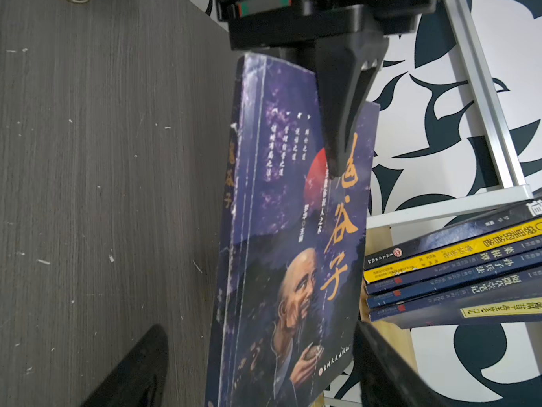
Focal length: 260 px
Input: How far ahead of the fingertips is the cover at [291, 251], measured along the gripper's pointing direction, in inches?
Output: 2.0 inches.
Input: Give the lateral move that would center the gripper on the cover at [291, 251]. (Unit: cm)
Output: 1.2 centimetres to the right.
